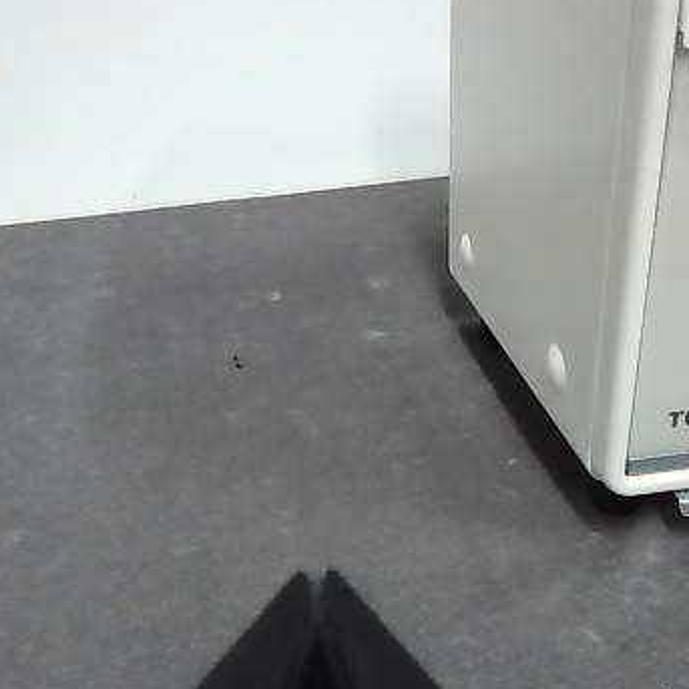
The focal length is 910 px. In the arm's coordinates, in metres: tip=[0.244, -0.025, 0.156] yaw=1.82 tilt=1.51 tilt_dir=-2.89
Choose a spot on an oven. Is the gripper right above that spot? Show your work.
Oven: at (607, 195)
Going straight down, the gripper lands: below the image
Error right in the image ≈ 0.089 m
Error up in the image ≈ 0.181 m
Image right, in the arm's axes = (cos(yaw), sin(yaw)) = (cos(1.82), sin(1.82)) = (-0.247, 0.969)
Image up, in the arm's axes = (-sin(yaw), cos(yaw)) = (-0.969, -0.247)
Move = error right · image right + error up · image up = 0.089 · (-0.247, 0.969) + 0.181 · (-0.969, -0.247) = (-0.197, 0.042) m
Goal = tip + move = (0.244, -0.025) + (-0.197, 0.042) = (0.047, 0.017) m
Length of the move = √((-0.197)² + 0.042²) = 0.201 m
Lined up (within 0.02 m)? 0.201 ≥ 0.02, so no
